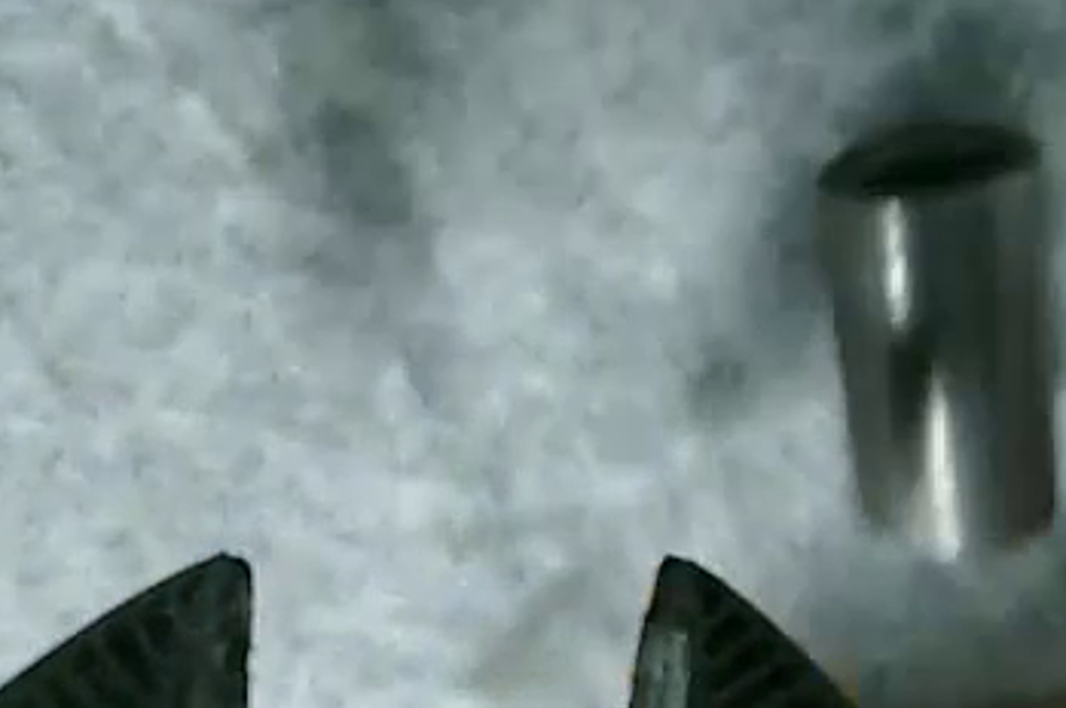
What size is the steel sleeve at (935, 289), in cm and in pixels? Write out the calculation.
Real size ≈ 4.1 cm
Endpoints: (929, 121), (947, 557)
Size in pixels = √((947 - 929)² + (557 - 121)²) = 436 px
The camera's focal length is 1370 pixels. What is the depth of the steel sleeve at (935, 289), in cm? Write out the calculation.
Depth = focal length × real size / size in pixels = 1370 × 4.1 / 436 = 12.9 cm
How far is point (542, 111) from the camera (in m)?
0.129
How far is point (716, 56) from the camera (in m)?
0.126
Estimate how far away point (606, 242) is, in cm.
13.4
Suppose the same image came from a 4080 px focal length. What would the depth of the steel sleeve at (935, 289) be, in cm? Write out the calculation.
Depth = focal length × real size / size in pixels = 4080 × 4.1 / 436 = 38.4 cm
